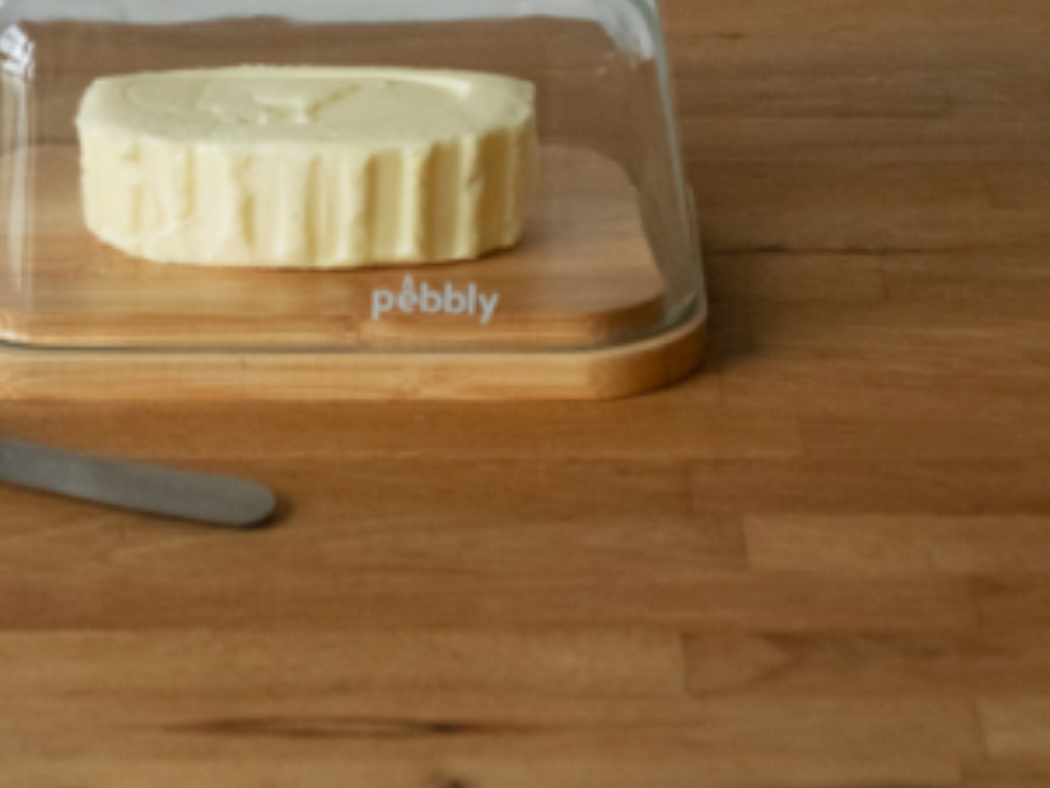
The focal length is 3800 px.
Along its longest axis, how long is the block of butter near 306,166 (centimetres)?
Roughly 10.3 centimetres.

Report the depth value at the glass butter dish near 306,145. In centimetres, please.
I'd estimate 85.6 centimetres.

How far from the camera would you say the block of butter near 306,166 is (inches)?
Around 33.7 inches.

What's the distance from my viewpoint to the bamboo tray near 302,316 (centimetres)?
Roughly 85.7 centimetres from the viewpoint.

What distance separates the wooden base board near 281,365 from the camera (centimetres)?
Estimated at 85.3 centimetres.

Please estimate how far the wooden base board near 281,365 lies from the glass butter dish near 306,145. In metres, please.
It comes to 0.050 metres.

